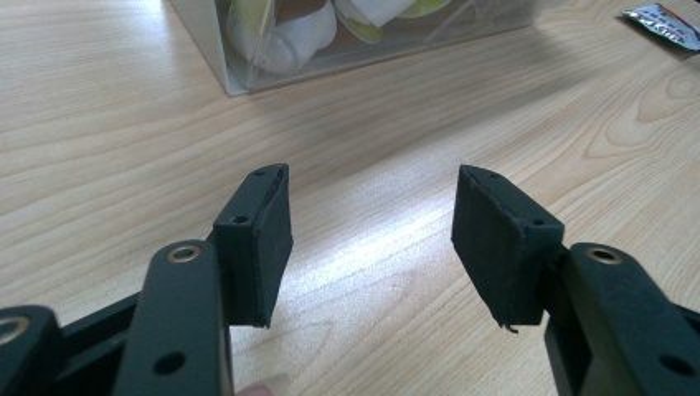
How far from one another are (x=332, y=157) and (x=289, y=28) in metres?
0.061

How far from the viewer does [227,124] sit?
0.578 ft

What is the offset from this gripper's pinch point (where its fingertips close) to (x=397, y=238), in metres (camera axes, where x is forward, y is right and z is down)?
(0.045, 0.011, 0.016)

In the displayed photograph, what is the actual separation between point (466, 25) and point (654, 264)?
178 mm

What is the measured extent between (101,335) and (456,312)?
0.117 m

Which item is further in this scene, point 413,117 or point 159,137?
point 413,117

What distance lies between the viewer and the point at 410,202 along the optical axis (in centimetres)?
16.8

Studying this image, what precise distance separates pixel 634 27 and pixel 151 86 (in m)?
0.409

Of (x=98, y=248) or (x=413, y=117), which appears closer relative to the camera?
(x=98, y=248)

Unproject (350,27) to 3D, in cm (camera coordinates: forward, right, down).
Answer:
(18.3, 0.0, -8.7)

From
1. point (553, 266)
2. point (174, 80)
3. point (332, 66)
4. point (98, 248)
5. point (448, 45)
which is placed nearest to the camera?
point (553, 266)

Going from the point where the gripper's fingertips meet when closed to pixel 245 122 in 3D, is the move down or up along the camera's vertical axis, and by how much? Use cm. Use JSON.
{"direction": "up", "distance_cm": 4.0}

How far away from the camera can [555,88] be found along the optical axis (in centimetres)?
24.7

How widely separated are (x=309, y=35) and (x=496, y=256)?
137mm

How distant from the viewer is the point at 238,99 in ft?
0.614

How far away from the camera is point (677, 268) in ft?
0.565

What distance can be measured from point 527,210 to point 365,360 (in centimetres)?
7.9

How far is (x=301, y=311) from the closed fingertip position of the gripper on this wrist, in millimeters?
53

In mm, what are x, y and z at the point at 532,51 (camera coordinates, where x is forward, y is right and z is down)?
(270, 138, -111)

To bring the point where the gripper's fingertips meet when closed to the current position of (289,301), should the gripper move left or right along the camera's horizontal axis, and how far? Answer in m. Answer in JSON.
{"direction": "left", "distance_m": 0.032}

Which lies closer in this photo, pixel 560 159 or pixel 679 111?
pixel 560 159

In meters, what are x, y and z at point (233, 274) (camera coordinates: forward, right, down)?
(0.079, -0.026, 0.017)

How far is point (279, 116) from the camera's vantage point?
0.186 meters

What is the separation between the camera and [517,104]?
22.7cm

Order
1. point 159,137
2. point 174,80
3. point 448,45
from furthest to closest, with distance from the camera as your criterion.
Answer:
point 448,45 → point 174,80 → point 159,137

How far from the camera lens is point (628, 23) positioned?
33.4cm

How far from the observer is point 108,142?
0.159 m
